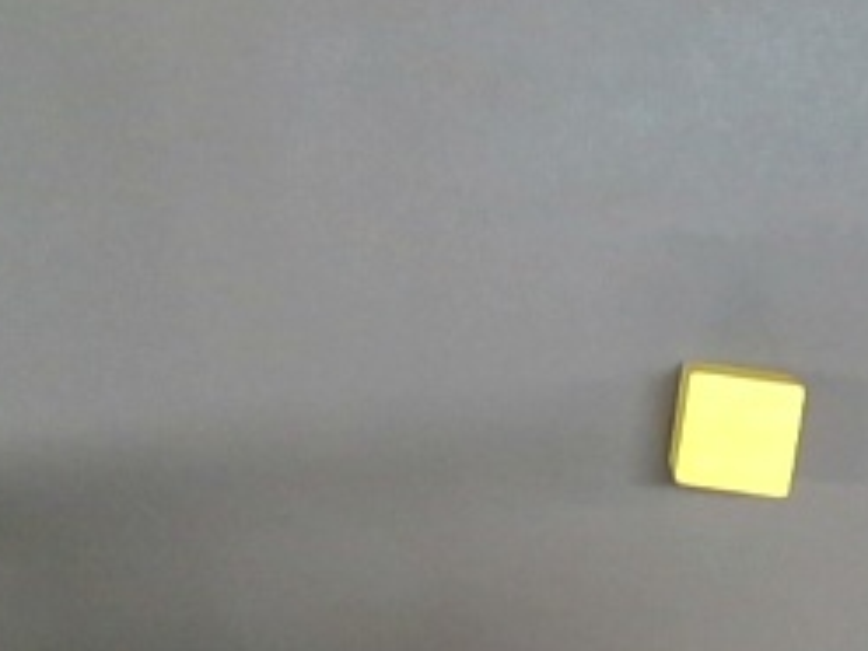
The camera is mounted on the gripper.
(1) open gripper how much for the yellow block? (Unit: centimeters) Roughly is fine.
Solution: approximately 5 cm
